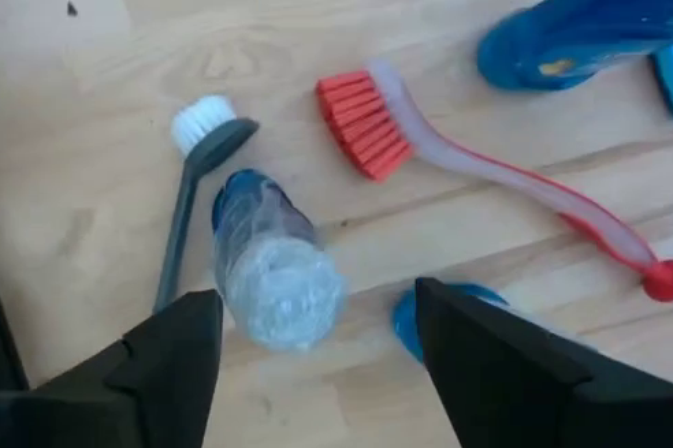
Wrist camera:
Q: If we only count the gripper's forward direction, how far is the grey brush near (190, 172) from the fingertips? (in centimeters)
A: 15.3 cm
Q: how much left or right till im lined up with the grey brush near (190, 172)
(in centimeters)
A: left by 5.8 cm
